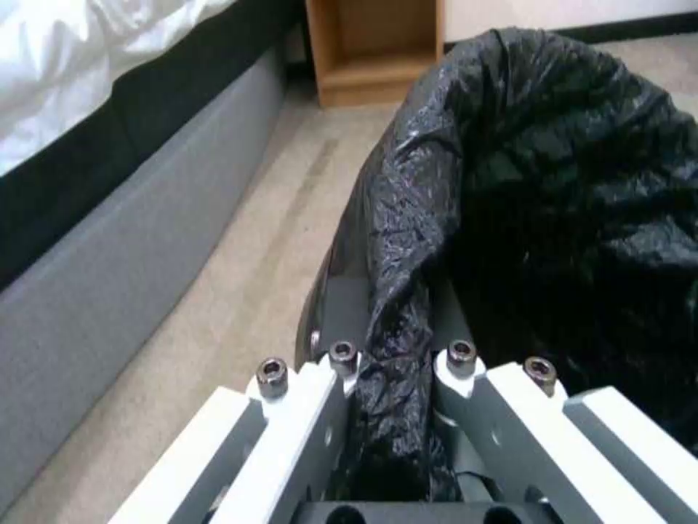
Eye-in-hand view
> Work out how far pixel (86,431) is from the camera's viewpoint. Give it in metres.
0.509m from the camera.
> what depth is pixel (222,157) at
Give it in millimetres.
Maybe 792mm.
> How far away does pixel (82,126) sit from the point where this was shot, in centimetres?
I'd say 48.6cm.
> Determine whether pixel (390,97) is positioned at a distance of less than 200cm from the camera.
Yes
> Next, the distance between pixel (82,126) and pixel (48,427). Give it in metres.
Estimated: 0.309m.
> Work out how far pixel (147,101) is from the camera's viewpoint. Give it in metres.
0.600m, roughly.
